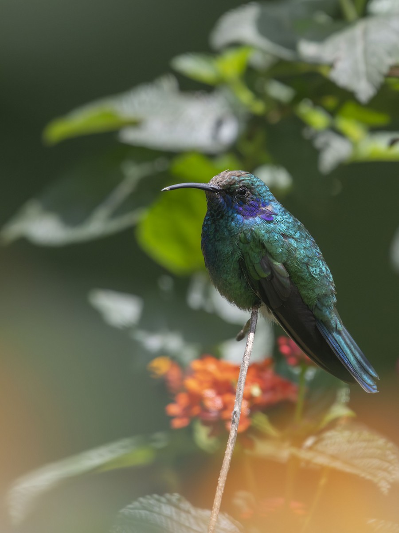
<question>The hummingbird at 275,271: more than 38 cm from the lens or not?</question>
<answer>no</answer>
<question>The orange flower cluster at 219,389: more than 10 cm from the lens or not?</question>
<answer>yes</answer>
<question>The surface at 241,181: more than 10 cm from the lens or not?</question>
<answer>yes</answer>
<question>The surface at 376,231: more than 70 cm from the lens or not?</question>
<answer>no</answer>
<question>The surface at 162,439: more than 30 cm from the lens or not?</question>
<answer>yes</answer>
